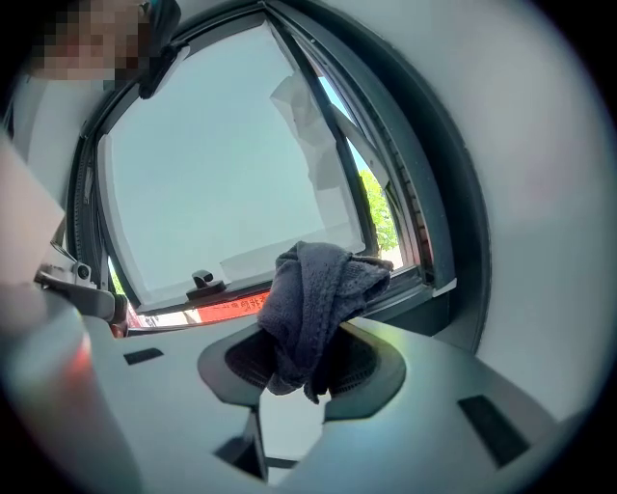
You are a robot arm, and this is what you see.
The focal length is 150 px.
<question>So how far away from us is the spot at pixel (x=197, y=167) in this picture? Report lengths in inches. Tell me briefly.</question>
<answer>Estimated at 11.0 in.</answer>
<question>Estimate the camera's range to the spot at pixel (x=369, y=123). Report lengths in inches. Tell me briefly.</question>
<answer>Roughly 5.0 in from the viewpoint.</answer>
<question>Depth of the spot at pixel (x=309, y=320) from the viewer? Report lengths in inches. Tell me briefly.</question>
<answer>The depth is 2.7 in.</answer>
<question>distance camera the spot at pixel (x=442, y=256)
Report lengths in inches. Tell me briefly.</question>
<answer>Approximately 4.3 in.</answer>
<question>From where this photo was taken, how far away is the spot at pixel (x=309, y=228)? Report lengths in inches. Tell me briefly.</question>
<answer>Close to 12.2 in.</answer>
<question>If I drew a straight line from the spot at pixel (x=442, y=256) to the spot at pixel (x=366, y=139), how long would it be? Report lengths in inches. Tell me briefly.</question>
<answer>7.1 in or so.</answer>
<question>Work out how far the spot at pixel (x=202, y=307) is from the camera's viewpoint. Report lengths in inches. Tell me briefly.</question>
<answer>Approximately 11.8 in.</answer>
